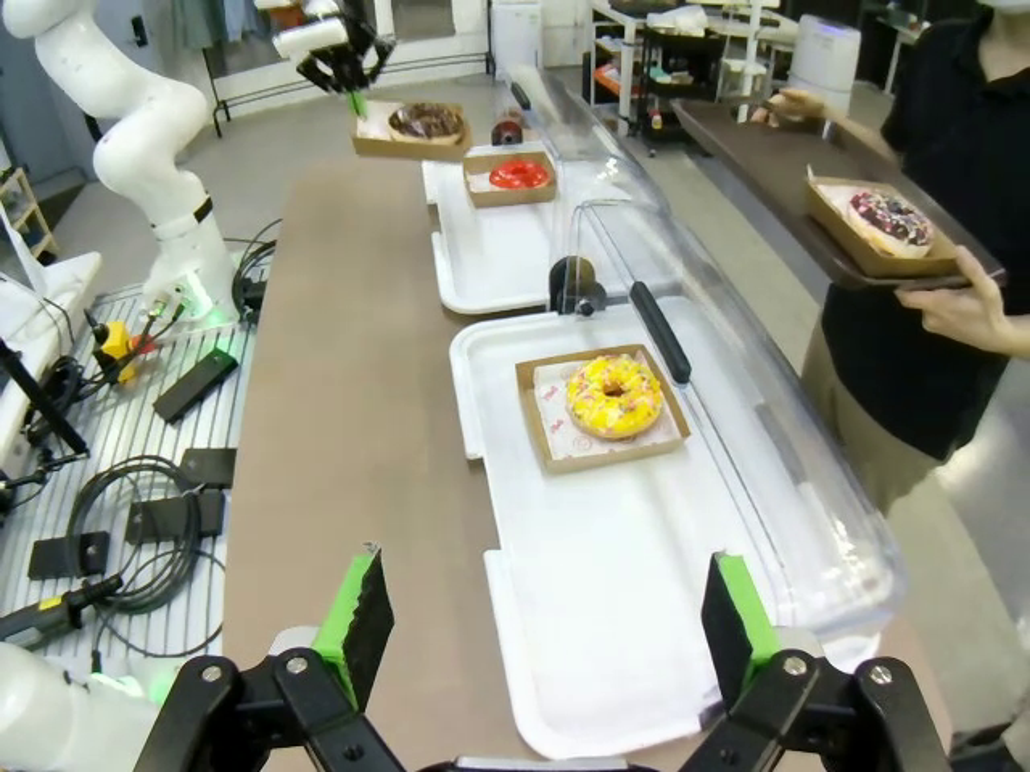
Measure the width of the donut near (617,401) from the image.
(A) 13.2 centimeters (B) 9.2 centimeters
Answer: (B)
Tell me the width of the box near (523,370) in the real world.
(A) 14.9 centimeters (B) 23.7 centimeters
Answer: (A)
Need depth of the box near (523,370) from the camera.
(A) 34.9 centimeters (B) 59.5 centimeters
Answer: (B)
